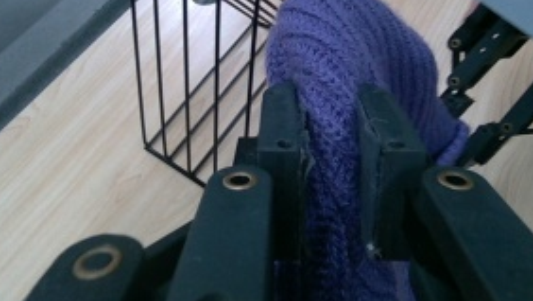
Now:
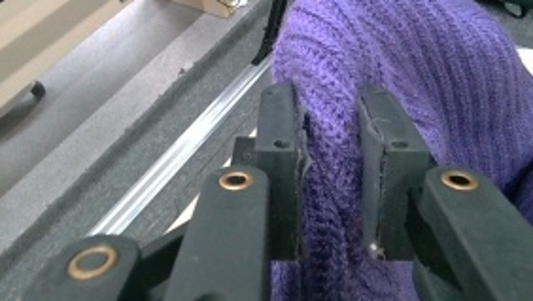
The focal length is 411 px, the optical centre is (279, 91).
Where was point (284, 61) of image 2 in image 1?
moved
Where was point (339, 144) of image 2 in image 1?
moved
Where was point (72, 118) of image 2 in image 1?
[5, 34]
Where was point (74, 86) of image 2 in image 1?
[6, 3]
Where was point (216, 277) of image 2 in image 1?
on the gripper
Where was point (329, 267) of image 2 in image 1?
moved
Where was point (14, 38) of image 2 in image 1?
out of view
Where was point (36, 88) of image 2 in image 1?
out of view
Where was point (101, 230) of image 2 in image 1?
[40, 134]
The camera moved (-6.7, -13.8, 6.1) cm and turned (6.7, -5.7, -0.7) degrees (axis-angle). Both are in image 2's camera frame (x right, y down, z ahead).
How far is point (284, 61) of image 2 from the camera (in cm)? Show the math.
Match in image 1: it moved, so can't triangulate
Depth by eye ≈ 12.0 cm
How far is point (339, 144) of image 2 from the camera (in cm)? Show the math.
Match in image 1: it moved, so can't triangulate
Depth by eye ≈ 9.2 cm
